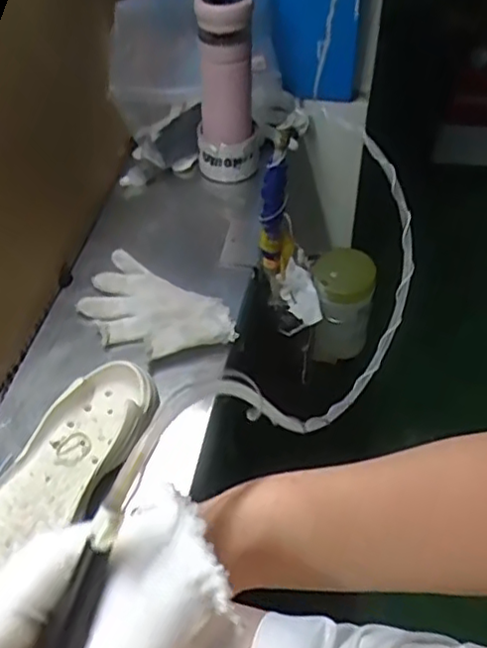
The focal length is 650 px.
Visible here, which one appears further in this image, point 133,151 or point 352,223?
point 352,223

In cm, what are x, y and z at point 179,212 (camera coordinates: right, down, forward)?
(-9.2, -15.9, 93.0)

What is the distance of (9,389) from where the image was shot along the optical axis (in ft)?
2.154

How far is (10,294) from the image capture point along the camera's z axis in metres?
0.696

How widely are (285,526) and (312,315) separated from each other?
0.557 metres

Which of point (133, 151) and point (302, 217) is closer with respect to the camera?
point (133, 151)

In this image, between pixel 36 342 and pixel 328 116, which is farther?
pixel 328 116

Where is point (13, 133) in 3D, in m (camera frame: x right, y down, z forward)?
(-0.253, -0.209, 0.715)

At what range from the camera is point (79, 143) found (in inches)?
29.77

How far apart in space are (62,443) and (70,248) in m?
0.273

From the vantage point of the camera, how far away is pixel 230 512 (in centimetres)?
27.0

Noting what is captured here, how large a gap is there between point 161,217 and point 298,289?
0.232m

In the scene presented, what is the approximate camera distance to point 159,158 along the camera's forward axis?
90.2cm

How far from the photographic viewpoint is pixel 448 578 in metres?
0.314

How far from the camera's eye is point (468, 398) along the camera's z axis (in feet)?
5.524

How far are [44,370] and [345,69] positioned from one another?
671mm

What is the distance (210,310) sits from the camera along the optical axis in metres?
0.688

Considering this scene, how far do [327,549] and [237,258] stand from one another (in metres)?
0.535

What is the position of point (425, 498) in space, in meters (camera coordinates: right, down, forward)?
(0.085, 0.082, 0.307)

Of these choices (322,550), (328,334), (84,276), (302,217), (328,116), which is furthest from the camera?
(302,217)

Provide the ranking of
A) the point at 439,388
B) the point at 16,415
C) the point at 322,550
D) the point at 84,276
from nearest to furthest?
the point at 322,550, the point at 16,415, the point at 84,276, the point at 439,388

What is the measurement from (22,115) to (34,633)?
619 millimetres

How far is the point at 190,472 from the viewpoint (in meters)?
0.603
